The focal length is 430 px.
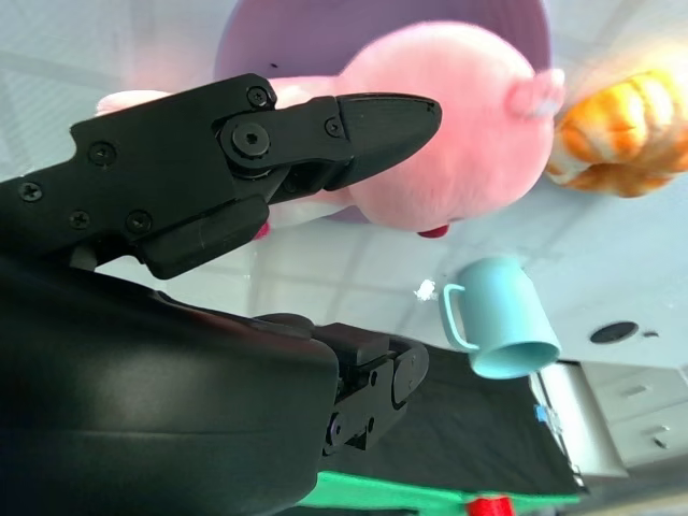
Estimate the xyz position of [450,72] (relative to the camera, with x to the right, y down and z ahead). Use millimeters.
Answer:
(43, -78, 174)

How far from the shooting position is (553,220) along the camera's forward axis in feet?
1.203

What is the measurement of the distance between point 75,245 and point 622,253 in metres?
0.461

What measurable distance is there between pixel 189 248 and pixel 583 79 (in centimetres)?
28.2

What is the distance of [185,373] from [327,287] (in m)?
0.365

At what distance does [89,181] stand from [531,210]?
13.74 inches

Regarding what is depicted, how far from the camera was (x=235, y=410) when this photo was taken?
67mm

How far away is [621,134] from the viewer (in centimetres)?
25.7

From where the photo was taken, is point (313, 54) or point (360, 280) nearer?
point (313, 54)

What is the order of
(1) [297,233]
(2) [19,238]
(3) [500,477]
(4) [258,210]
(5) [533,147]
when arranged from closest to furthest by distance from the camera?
(2) [19,238] → (4) [258,210] → (5) [533,147] → (1) [297,233] → (3) [500,477]

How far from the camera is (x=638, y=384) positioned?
1451mm

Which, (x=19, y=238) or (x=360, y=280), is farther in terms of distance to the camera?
(x=360, y=280)

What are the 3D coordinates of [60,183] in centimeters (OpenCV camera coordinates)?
(-4.6, -1.2, 6.7)

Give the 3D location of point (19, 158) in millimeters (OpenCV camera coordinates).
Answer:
(-222, -69, 284)

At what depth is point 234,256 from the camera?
37.9cm

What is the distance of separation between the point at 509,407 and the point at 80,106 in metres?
0.901

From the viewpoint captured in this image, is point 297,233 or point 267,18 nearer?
point 267,18

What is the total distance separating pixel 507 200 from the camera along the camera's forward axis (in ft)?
0.671

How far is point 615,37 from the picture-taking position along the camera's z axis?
0.807ft

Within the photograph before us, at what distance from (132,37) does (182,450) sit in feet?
0.802

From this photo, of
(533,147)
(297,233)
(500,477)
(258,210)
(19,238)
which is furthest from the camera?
(500,477)

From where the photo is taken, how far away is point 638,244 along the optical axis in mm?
398

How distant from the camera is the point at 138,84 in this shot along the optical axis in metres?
0.250
